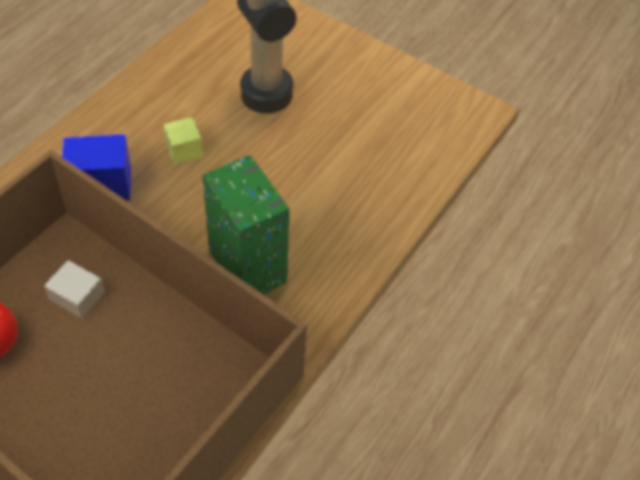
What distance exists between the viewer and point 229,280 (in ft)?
3.31

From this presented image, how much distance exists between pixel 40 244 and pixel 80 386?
214 mm

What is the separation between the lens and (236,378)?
3.507ft

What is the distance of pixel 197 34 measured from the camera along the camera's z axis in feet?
4.62

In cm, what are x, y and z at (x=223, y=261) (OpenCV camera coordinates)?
(-12.1, 2.7, 112.6)

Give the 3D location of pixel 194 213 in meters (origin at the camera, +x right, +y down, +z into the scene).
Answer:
(-0.170, -0.036, 1.206)

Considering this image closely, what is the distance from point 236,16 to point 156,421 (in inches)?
27.54

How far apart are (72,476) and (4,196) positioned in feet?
1.09

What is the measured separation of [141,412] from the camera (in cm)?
104.0

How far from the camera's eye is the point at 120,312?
3.646 ft

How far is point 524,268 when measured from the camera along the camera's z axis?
229.8 centimetres

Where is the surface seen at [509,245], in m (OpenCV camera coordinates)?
(0.492, 0.014, 2.336)

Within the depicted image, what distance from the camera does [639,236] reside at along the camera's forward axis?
2372 mm

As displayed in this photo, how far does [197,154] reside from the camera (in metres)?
1.25

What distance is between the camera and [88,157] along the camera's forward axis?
1.16m
